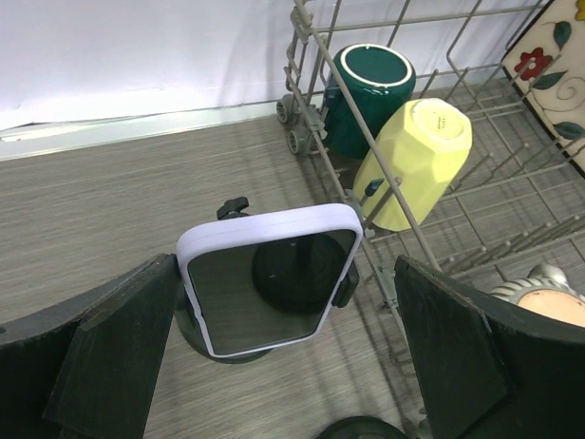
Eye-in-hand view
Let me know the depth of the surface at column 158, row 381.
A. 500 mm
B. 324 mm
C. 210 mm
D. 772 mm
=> B
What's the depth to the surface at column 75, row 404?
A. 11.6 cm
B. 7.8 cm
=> B
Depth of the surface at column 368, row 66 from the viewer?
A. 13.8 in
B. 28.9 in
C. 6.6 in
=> A
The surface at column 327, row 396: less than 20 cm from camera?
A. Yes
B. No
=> B
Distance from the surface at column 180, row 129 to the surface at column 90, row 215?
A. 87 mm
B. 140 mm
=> B
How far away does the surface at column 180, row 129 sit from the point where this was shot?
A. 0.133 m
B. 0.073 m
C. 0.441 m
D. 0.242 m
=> C
